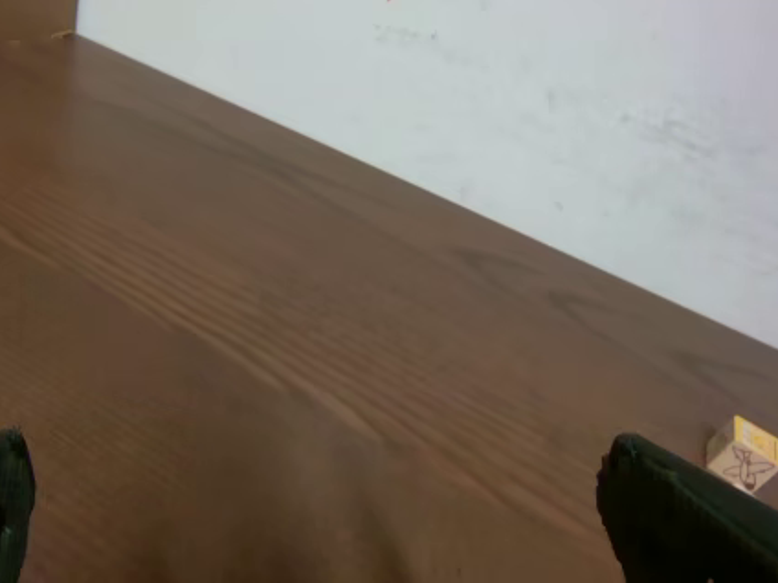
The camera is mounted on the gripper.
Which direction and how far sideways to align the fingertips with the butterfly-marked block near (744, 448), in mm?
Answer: Right by 267 mm.
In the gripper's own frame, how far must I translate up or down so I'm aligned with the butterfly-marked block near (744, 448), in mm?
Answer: Down by 200 mm.
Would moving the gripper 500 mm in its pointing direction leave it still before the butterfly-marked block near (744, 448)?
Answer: Nope.
